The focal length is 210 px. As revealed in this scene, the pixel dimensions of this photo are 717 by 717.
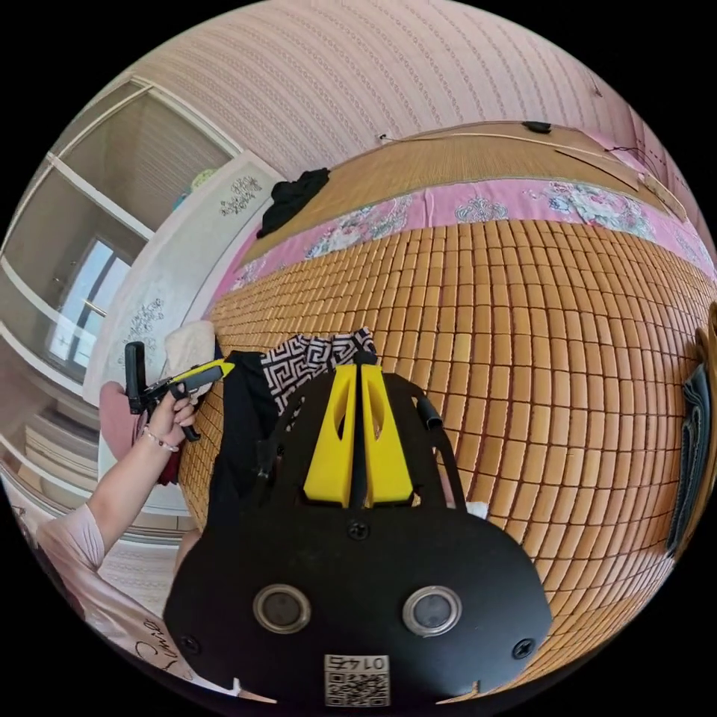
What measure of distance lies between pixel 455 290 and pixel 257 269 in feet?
2.689

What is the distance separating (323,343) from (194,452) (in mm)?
566

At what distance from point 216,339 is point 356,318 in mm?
619

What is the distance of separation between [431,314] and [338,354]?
0.155 m

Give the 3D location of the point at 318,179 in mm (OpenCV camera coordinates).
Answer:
(-217, -1062, 911)

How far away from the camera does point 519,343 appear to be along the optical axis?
20.3 centimetres

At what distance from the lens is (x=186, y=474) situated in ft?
1.671

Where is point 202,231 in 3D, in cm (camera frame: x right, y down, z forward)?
(-91.5, -78.9, 88.9)

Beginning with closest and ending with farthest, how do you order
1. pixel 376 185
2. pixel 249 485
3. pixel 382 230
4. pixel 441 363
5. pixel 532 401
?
pixel 532 401
pixel 441 363
pixel 249 485
pixel 382 230
pixel 376 185

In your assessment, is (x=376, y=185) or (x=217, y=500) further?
(x=376, y=185)

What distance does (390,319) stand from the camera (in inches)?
12.39

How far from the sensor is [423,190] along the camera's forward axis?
1.378ft

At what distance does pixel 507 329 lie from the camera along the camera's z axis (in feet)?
0.710

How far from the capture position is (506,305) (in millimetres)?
225

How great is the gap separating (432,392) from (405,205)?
1.554ft

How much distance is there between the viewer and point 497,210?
285 millimetres

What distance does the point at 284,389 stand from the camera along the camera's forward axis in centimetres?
37.1

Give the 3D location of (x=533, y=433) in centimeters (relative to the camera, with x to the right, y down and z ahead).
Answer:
(18.4, 7.1, 16.4)

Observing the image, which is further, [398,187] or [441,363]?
[398,187]

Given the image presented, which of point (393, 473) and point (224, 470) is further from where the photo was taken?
point (224, 470)

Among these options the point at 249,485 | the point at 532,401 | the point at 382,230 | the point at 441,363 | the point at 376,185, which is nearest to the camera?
the point at 532,401

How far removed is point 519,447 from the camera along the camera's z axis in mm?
167
